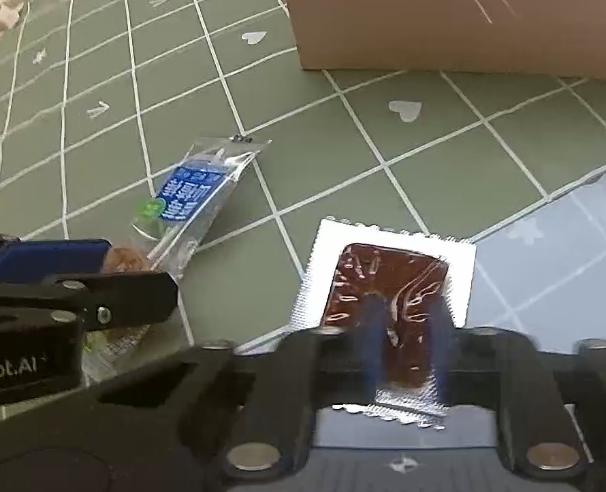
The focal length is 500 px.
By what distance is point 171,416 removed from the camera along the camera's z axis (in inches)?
2.72

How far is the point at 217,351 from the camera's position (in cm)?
9.3

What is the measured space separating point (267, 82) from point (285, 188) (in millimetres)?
70

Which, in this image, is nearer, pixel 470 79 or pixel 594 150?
pixel 594 150

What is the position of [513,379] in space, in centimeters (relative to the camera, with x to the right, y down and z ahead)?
(3.3, 2.2, 7.5)

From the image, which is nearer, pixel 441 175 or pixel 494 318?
pixel 494 318

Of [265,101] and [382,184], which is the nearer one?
[382,184]

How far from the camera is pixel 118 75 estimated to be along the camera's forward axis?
0.944 ft

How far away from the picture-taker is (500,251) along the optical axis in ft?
0.594

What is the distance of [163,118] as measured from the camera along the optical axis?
0.842ft

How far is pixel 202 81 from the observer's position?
264 millimetres

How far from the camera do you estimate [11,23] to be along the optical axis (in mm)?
365

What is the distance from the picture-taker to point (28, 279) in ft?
0.581

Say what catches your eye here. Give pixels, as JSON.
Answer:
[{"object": "brown snack packet", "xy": [390, 299]}]

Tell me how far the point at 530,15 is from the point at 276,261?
15.3 centimetres

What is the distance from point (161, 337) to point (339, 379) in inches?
4.81

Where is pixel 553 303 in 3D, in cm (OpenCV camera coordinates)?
(8.9, 2.3, 16.6)

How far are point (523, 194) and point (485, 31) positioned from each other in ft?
0.259
